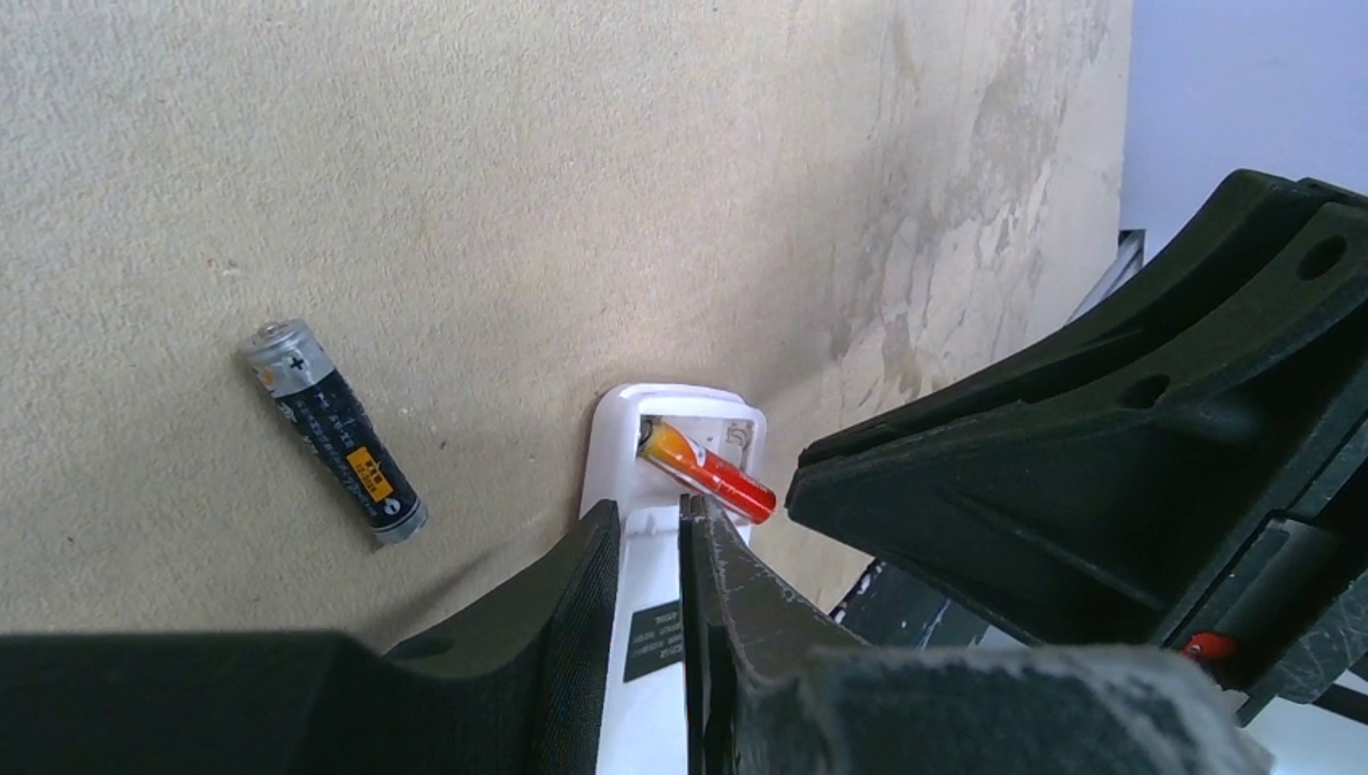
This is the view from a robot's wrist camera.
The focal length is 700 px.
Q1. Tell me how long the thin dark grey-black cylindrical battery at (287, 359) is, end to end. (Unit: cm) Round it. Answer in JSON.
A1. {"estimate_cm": 4}

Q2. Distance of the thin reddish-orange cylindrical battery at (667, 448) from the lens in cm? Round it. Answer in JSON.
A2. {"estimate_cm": 16}

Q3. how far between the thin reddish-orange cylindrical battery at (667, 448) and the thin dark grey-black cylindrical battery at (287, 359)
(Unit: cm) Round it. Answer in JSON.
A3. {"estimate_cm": 8}

